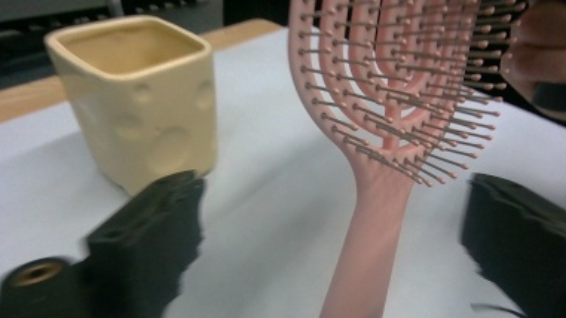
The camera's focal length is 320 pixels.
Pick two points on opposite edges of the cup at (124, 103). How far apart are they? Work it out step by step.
True size ~ 9.9 cm
Endpoints: (76, 117), (212, 79)
Size in pixels = sqrt((212 - 76)**2 + (117 - 79)**2) = 141 px
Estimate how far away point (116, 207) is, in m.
0.250
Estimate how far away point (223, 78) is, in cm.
41.7
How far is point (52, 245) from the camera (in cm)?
22.1
